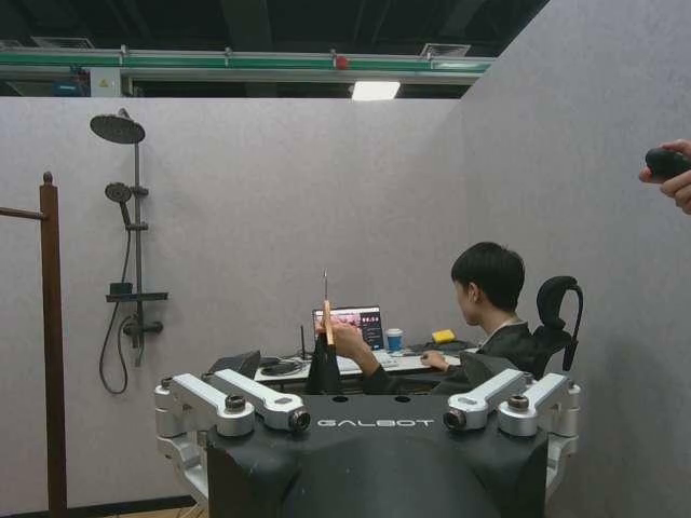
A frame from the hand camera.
I want to know how far the garment near (x=323, y=375) is from the camera.
A) 0.58 m
B) 1.06 m
C) 0.32 m
-> B
what is distance of the spot at pixel (x=200, y=141) to the camera
A) 9.10 m
B) 4.56 m
C) 2.29 m
-> C
How far would I have to move to get from the spot at pixel (x=56, y=263) to the spot at pixel (x=200, y=141) in a straight line?
A) 1.13 m
B) 2.34 m
-> A
What is the depth value of the spot at pixel (x=394, y=233)?
A) 1.05 m
B) 3.61 m
C) 1.58 m
D) 2.39 m
-> D
Depth to the spot at pixel (x=64, y=302), please.
A) 0.71 m
B) 0.41 m
C) 2.13 m
D) 1.23 m
-> C
camera to the spot at pixel (x=198, y=23) distance pls
A) 2.66 m
B) 4.64 m
-> B
